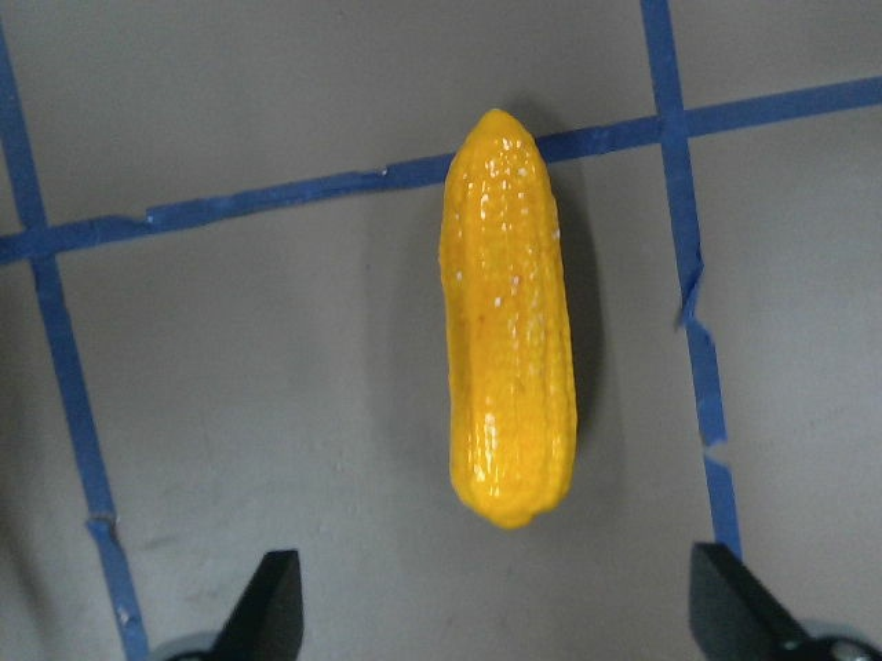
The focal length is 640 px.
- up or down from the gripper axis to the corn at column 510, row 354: up
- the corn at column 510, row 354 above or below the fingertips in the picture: above
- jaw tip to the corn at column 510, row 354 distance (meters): 0.064
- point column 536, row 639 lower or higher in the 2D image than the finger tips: lower
